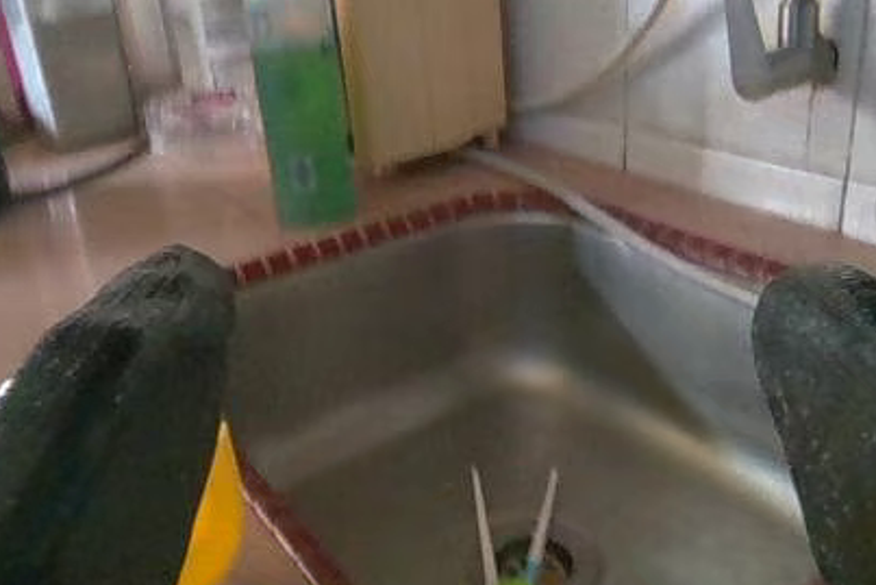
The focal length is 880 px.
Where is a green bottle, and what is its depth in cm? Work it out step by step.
Pixel: (301, 88)
Edges: (258, 86), (340, 74)
Size in pixels = √((340 − 258)² + (86 − 74)²) = 83 px
Real size ≈ 5.7 cm
Distance from the camera = focal length × real size ÷ size in pixels = 880 × 5.7 ÷ 83 = 60.4 cm
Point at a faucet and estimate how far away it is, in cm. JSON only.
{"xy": [807, 59], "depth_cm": 50.8}
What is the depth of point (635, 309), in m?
0.595
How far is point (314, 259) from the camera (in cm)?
60.7
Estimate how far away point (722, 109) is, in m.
0.603
